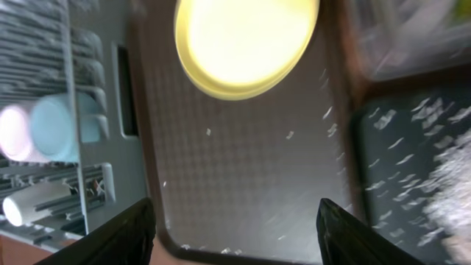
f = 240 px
is the gripper right of the light blue bowl at (x=51, y=121)
Reply YES or NO.
=> YES
Tell me whether the jaws would still fall short of the light blue bowl at (x=51, y=121) once pushed 100 mm along their axis. Reply YES or NO.
=> YES
